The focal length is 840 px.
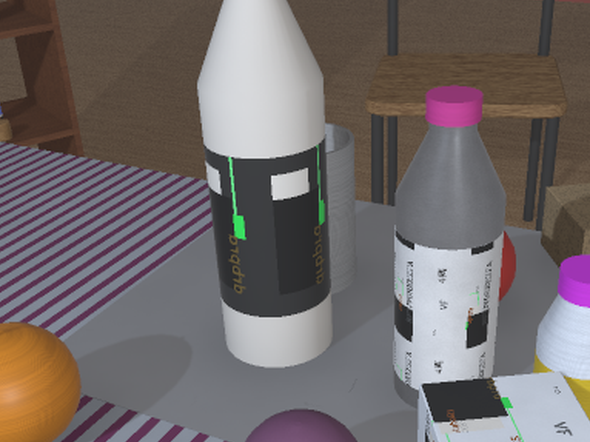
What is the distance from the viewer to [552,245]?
26.28 inches

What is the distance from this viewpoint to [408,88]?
1.933 metres

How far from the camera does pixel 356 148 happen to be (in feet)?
9.439

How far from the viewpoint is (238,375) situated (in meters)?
0.553

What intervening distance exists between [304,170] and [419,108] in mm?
1372

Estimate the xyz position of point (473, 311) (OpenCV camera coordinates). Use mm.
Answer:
(103, 52, 474)

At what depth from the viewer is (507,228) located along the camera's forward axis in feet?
2.374

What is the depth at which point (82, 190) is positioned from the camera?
0.850 metres

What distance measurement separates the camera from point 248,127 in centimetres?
48.5

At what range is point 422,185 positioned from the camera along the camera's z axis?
0.453 metres

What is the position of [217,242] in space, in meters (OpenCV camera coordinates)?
(-0.049, 0.014, 0.541)

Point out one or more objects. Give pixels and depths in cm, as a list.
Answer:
- box (584,227): 60.5 cm
- bottle (447,250): 45.5 cm
